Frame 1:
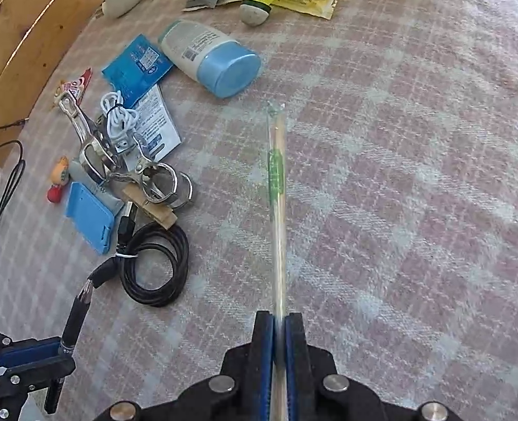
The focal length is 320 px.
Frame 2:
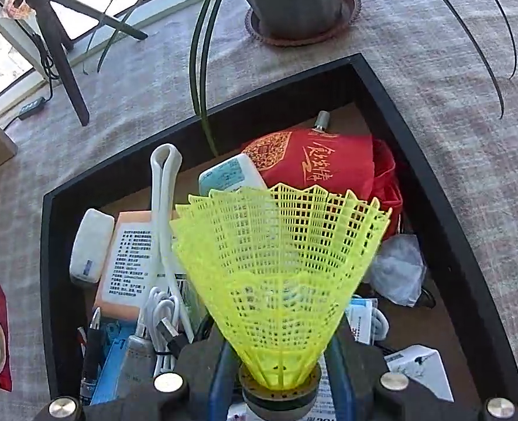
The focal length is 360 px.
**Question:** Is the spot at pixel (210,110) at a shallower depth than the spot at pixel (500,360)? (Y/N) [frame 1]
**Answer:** N

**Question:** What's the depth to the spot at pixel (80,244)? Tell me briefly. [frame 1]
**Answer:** I'd estimate 10.4 in.

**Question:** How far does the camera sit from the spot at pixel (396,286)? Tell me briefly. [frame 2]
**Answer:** Somewhere near 7.8 in.

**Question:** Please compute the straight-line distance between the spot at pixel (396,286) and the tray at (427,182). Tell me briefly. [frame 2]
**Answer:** I get 2.7 in.

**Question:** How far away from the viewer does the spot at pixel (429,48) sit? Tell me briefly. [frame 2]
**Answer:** About 12.1 in.

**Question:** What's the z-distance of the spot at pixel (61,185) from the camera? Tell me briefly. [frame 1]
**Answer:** Around 11.6 in.

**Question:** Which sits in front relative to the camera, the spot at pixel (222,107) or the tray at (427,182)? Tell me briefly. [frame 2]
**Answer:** That would be the tray at (427,182).

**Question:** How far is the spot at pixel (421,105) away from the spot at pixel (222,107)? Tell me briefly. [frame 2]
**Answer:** 6.8 in

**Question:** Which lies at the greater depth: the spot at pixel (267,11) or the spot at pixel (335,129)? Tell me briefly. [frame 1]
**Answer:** Farther: the spot at pixel (267,11)

